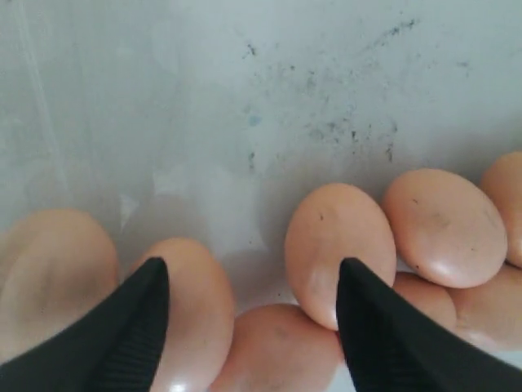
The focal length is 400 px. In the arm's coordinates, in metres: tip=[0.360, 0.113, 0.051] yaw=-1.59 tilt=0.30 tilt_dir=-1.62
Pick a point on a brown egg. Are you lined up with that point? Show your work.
Brown egg: pixel (338, 224)
Going straight down, the gripper lands at: (219, 212)
Error right in the picture ≈ 0.039 m
Error up in the picture ≈ 0.005 m (as if seen from straight overhead; perspective puts the point's pixel below the landing spot)
Picture right, in the arm's axes = (cos(yaw), sin(yaw)) = (cos(-1.59), sin(-1.59)) = (-0.019, -1.000)
Picture up, in the arm's axes = (-sin(yaw), cos(yaw)) = (1.000, -0.019)
Move = error right × picture right + error up × picture up = 0.039 × (-0.019, -1.000) + 0.005 × (1.000, -0.019) = (0.004, -0.039) m
Goal = tip + move = (0.360, 0.113) + (0.004, -0.039) = (0.364, 0.074) m
Distance to move = √(0.004² + (-0.039)²) = 0.039 m
Lined up (within 0.02 m)? 0.039 ≥ 0.02, so no
